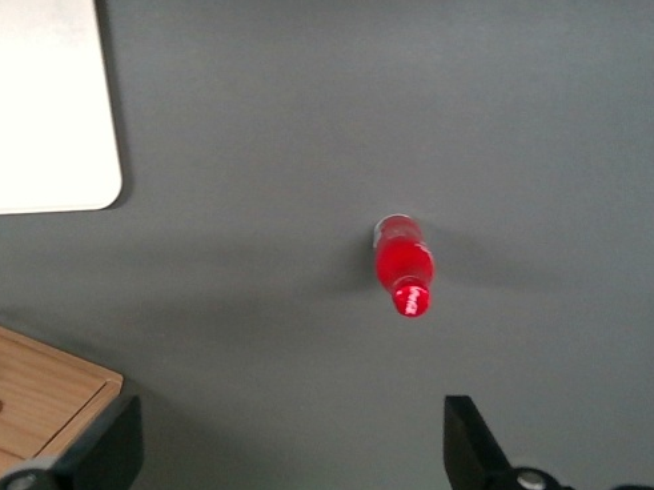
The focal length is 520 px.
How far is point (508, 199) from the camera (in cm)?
55.5
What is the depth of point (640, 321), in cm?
57.9
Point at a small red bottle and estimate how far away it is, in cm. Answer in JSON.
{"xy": [402, 256], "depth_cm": 43.9}
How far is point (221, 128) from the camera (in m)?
0.56
